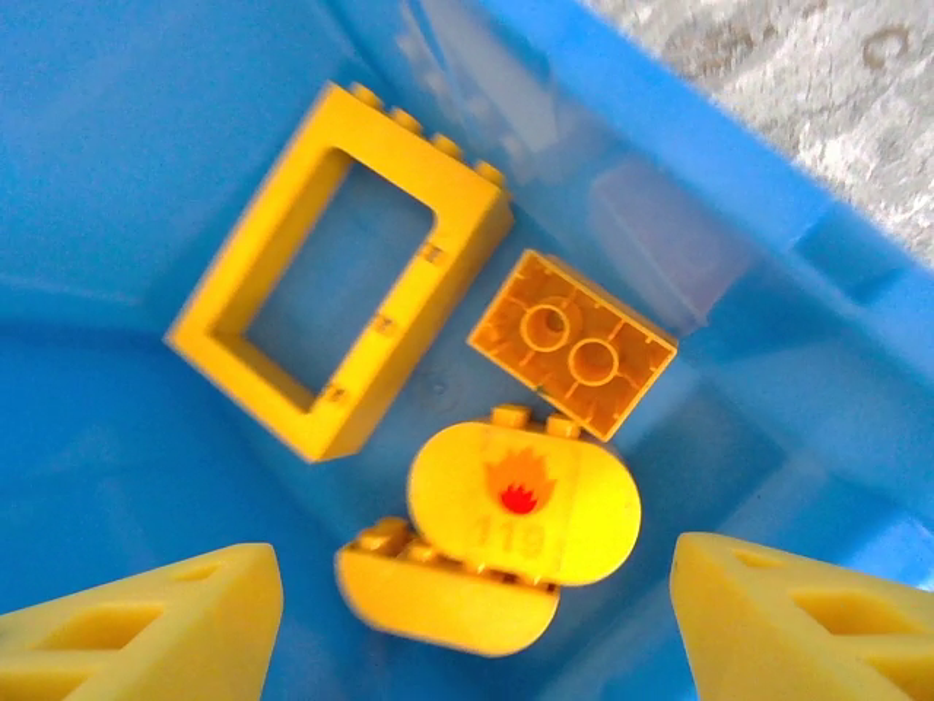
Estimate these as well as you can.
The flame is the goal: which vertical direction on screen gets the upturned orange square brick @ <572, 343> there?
Down.

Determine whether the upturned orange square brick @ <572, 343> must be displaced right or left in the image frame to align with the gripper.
Left.

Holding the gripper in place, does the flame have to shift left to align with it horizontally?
Yes.

